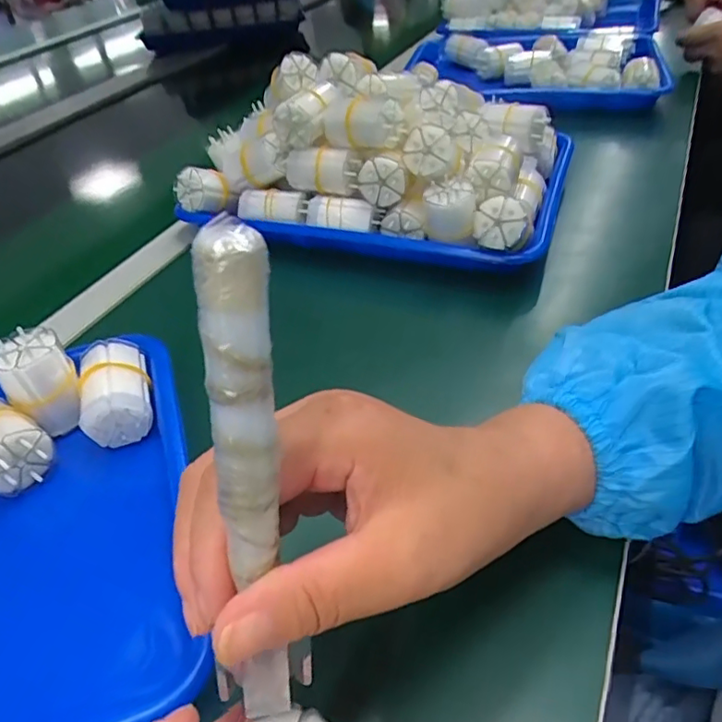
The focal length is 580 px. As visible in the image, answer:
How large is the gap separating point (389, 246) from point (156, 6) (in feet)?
3.164

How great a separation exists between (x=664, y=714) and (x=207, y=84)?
1288 millimetres

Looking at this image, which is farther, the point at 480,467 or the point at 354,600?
the point at 480,467

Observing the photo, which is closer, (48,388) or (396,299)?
(48,388)

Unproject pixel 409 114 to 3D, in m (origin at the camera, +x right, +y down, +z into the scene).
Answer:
(0.039, -0.198, 0.463)

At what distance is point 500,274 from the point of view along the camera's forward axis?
44.7 centimetres

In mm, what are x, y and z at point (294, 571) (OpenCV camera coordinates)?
(-19, 61, 168)

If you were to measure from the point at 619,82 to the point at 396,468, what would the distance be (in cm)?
71.5

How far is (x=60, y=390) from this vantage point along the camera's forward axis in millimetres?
345

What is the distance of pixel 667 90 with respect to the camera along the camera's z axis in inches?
26.55

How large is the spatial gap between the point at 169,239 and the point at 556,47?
63.2 centimetres

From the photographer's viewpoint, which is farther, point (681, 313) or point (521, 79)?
point (521, 79)

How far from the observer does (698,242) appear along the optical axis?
3.117ft

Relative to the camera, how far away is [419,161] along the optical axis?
0.441 metres

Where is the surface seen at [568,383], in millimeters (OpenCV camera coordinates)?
(93, 10, 258)

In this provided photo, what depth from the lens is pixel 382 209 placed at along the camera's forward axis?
47.1cm

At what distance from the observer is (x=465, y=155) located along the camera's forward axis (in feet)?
1.615

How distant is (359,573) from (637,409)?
13.7 centimetres

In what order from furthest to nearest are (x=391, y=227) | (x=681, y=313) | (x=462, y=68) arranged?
(x=462, y=68) > (x=391, y=227) > (x=681, y=313)

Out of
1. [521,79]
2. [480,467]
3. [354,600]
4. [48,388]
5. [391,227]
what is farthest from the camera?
[521,79]

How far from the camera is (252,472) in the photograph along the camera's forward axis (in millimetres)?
153

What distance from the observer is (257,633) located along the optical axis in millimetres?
160

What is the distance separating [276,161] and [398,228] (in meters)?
0.126
